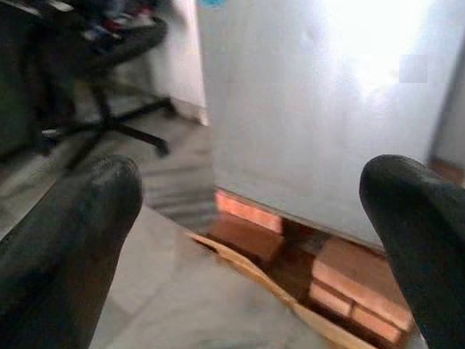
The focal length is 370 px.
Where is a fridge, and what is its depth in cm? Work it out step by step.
Pixel: (344, 92)
Endpoints: (197, 15), (445, 98)
Size in pixels = sqrt((445 - 197)^2 + (98 - 15)^2) = 262 px
Actual size ≈ 45.0 cm
Depth = focal length * actual size / size in pixels = 370 * 45.0 / 262 = 63.5 cm
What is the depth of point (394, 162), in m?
0.093
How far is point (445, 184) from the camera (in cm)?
7.7
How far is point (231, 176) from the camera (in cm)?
90.5
